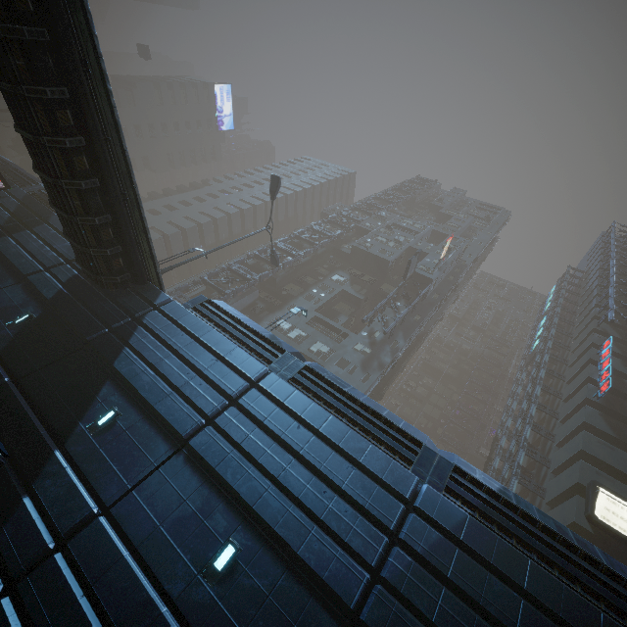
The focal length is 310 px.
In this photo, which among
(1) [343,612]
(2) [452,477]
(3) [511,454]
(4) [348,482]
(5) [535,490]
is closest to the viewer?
(1) [343,612]

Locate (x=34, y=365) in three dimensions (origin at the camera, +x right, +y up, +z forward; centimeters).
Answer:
(-974, -183, 1095)

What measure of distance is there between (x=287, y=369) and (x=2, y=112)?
5434cm

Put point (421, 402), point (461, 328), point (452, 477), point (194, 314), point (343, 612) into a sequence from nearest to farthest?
1. point (343, 612)
2. point (452, 477)
3. point (194, 314)
4. point (421, 402)
5. point (461, 328)

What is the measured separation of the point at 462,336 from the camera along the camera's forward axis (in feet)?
243

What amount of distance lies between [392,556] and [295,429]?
4002 mm

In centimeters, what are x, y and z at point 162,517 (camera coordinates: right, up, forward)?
(-380, -513, 788)

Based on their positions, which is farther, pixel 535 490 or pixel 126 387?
pixel 535 490

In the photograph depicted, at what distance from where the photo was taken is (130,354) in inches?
451

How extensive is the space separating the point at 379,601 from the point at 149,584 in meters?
5.03

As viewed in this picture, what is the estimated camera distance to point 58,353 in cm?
1146

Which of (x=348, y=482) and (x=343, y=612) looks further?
(x=348, y=482)

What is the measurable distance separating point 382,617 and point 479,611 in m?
2.26

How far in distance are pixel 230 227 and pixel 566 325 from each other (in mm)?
55494

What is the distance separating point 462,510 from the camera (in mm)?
8430

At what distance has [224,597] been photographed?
22.5ft

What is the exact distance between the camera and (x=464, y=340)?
2847 inches

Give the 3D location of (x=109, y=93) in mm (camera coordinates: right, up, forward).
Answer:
(-6348, 6835, 9742)

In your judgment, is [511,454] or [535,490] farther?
[511,454]

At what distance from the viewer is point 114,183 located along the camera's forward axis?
1165 cm

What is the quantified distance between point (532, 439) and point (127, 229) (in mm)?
40863

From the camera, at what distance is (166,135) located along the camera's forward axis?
70.2 meters

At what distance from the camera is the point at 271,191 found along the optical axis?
2580cm
